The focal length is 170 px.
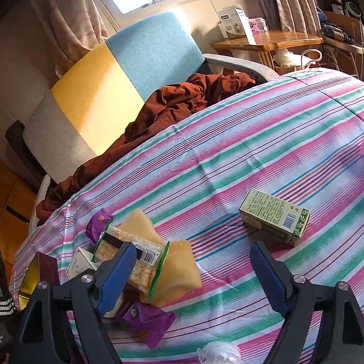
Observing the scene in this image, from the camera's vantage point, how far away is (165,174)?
288 mm

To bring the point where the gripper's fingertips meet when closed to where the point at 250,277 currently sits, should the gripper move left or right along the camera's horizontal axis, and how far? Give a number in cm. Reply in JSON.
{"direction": "right", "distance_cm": 6.0}

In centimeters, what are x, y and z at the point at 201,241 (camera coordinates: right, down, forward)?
(2.3, 7.0, 19.5)

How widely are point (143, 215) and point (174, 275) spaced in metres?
0.089

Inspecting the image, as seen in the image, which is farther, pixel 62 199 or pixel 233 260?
pixel 62 199

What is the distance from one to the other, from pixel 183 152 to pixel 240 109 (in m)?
0.146

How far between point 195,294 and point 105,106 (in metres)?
0.868

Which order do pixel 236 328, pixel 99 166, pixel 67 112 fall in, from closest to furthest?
pixel 236 328
pixel 99 166
pixel 67 112

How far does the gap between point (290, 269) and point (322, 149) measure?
0.177 m

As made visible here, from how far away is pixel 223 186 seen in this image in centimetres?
22.7

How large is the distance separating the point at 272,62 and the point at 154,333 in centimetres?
96.5

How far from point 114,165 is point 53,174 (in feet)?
2.688

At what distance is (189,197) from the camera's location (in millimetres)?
241

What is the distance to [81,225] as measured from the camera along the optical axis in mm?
314

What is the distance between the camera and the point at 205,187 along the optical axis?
239 millimetres

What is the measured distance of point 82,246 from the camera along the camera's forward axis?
276 millimetres

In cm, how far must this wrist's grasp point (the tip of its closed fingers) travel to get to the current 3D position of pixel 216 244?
7.0

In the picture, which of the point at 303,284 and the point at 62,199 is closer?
the point at 303,284

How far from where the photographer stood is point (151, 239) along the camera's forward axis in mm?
189

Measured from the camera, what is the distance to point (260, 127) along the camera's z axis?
261 millimetres

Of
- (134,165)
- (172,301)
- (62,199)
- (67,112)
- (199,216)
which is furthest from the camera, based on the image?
(67,112)

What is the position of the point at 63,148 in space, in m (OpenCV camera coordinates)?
(-0.675, -0.206, 0.801)

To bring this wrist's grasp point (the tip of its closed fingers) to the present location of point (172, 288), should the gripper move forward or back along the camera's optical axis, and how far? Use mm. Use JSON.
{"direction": "forward", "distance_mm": 22}

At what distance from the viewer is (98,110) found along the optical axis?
744 millimetres

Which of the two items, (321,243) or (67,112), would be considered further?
(67,112)

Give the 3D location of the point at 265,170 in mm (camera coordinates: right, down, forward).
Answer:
(110, -17, 210)

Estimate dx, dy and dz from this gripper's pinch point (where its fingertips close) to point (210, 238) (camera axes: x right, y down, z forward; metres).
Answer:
(0.024, 0.020, 0.066)
